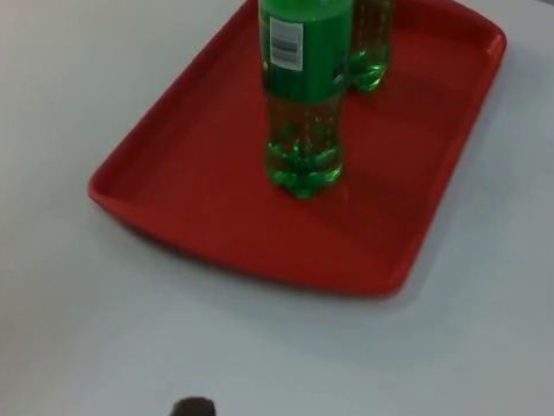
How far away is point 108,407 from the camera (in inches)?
16.77

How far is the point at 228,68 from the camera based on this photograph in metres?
0.675

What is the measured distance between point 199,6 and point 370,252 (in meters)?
0.375

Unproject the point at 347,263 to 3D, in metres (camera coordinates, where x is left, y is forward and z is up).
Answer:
(-0.050, 0.504, -0.040)

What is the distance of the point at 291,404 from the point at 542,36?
46.5cm

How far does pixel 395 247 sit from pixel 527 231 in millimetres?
98

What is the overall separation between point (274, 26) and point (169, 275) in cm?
18.3

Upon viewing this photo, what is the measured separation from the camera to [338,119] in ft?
1.716

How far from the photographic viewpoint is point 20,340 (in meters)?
0.461

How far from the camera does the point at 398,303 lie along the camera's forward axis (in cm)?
48.1

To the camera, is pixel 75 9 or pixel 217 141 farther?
pixel 75 9

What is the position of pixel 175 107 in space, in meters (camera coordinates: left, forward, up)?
(0.090, 0.629, 0.088)

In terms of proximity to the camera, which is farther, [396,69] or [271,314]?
[396,69]

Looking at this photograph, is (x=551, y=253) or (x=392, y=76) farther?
(x=392, y=76)

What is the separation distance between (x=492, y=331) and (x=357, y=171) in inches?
6.69

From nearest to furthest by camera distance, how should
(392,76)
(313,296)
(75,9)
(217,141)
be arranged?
(313,296), (217,141), (392,76), (75,9)

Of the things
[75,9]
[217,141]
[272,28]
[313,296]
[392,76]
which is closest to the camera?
[272,28]

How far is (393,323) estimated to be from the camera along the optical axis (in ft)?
1.539

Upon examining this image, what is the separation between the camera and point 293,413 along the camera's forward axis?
423 millimetres

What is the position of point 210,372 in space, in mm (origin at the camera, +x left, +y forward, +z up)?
(42, 443, -104)

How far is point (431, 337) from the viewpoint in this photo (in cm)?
46.1

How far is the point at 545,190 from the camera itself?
55.6 cm

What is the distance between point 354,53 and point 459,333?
10.52 inches
